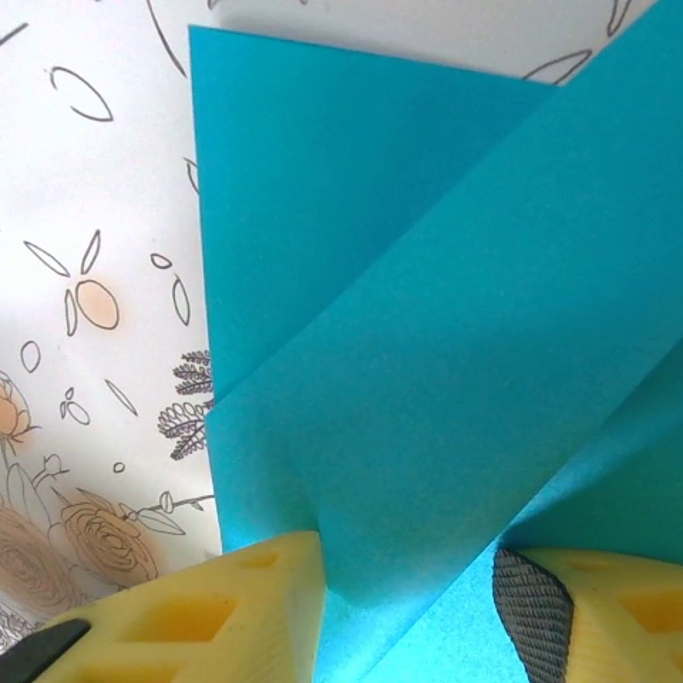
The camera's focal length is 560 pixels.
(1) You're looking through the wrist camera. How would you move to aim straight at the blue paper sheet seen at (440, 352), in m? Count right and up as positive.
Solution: (0.00, 0.04)
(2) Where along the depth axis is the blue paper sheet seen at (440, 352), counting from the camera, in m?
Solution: 0.07
